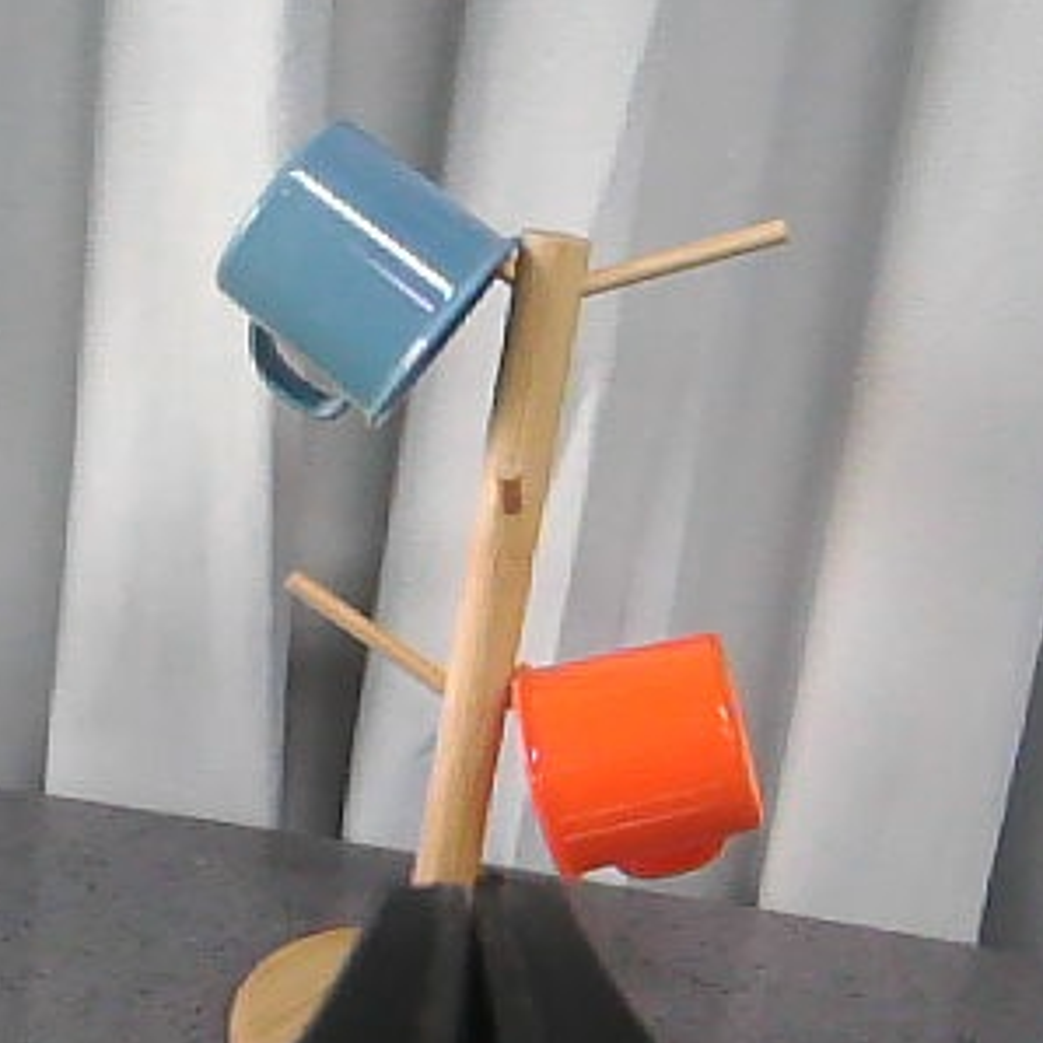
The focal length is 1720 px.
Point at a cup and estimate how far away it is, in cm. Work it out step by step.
Location: (355, 264)
Endpoints: (252, 211), (434, 348)
Size in pixels = √((434 - 252)² + (348 - 211)²) = 228 px
True size ≈ 6.8 cm
Depth = focal length × true size / size in pixels = 1720 × 6.8 / 228 = 51.3 cm
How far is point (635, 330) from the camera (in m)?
0.67
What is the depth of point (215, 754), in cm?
73.7
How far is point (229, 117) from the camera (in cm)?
65.6
